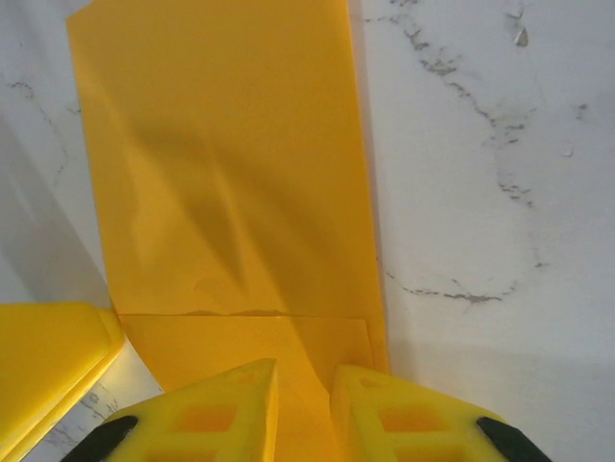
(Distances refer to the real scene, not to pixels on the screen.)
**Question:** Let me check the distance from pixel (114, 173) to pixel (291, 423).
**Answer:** My estimate is 9.4 centimeters.

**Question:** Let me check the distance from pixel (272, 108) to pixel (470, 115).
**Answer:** My estimate is 4.5 centimeters.

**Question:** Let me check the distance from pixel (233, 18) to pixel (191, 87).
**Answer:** My estimate is 2.1 centimeters.

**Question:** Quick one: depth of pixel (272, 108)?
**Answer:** Approximately 9.2 centimeters.

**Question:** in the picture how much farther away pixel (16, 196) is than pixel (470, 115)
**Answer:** The gap is 8.0 centimeters.

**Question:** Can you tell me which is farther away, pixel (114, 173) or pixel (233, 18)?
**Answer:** That would be pixel (114, 173).

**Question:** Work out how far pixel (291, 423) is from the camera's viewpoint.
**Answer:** I'd say 10.3 centimeters.

